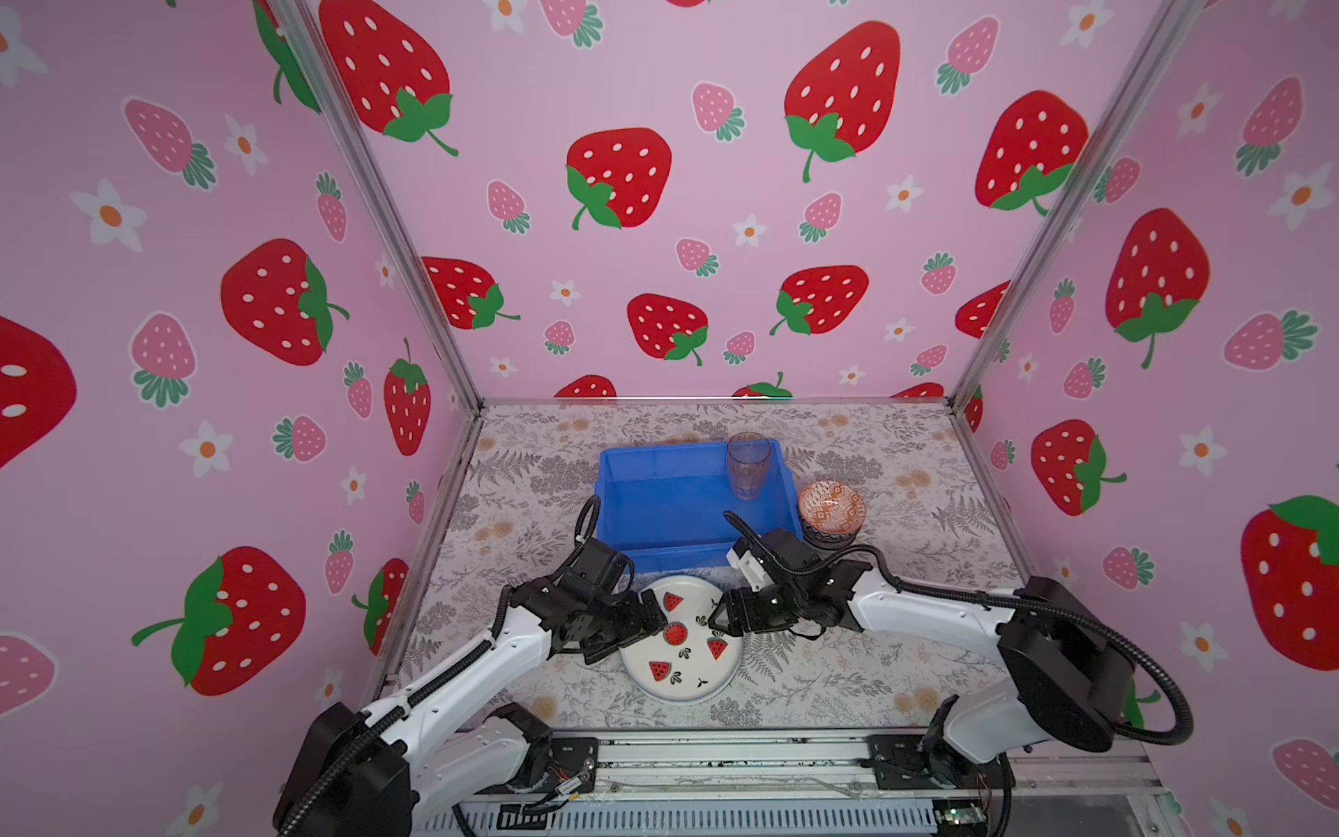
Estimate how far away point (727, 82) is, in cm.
78.2
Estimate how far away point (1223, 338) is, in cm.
64.3
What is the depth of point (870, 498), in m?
1.07
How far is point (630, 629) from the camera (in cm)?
72.8
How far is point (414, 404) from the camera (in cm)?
102.2
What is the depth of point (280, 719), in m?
0.42
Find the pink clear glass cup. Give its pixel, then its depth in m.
(748, 451), 1.026 m
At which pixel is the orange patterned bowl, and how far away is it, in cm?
(831, 507), 95.4 cm
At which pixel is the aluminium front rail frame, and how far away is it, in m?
(704, 782), 0.743 m
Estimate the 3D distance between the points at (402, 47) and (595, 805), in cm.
112.9
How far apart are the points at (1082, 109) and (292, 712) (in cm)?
127.8
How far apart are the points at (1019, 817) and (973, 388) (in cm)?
86.2
